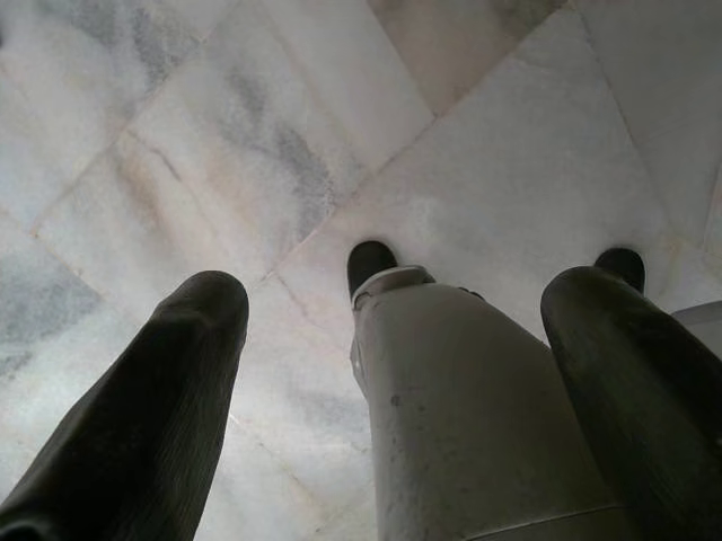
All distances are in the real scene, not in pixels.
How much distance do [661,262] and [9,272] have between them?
87.4 centimetres

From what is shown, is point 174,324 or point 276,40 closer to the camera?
point 174,324

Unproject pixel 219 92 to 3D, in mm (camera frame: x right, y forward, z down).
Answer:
(-184, 577, -225)

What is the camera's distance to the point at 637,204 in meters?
0.578

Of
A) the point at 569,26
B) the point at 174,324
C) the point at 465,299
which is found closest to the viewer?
the point at 174,324

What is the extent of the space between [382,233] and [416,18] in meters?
0.276

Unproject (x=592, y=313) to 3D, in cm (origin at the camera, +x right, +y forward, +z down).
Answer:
(4.3, 8.2, 0.9)

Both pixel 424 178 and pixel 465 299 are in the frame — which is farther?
pixel 424 178

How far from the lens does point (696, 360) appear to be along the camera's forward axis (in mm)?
66

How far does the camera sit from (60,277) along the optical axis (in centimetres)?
60.6

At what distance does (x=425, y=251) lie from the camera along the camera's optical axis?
0.591 meters

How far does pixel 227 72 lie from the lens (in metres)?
0.575

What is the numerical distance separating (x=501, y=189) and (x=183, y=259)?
0.428 m

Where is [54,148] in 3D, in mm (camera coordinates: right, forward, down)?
(-406, 590, -158)

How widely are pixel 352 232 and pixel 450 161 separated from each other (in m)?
0.156

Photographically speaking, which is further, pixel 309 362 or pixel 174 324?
pixel 309 362

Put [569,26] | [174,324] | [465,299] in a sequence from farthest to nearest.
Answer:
[569,26], [465,299], [174,324]

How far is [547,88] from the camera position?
568 mm

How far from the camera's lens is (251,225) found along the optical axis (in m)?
0.592

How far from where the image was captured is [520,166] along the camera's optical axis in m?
0.577

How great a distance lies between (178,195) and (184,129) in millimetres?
86

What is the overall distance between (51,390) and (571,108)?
0.797 m

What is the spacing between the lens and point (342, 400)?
613mm
